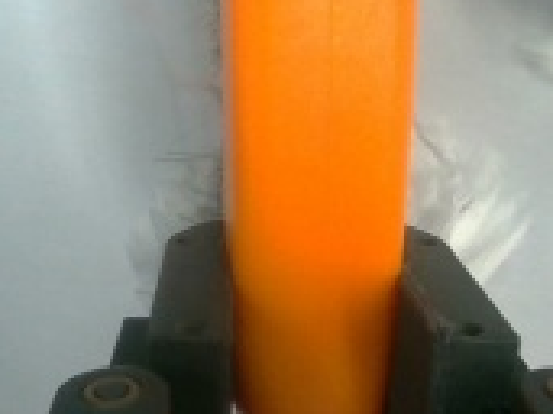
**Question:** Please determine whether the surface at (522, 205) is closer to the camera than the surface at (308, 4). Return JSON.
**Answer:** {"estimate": false}

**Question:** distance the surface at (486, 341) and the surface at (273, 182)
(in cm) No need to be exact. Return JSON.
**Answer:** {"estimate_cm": 3}

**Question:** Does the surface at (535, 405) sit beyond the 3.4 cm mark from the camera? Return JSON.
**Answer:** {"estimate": true}

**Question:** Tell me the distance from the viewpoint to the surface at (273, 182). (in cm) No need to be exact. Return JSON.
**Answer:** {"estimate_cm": 9}

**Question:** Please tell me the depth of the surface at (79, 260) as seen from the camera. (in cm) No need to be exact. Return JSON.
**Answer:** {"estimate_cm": 15}

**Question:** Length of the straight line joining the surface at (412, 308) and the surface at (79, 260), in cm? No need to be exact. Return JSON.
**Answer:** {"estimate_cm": 9}

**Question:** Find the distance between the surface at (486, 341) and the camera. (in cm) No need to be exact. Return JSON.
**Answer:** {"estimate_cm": 8}

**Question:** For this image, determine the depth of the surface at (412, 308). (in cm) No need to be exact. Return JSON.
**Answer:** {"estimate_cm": 8}

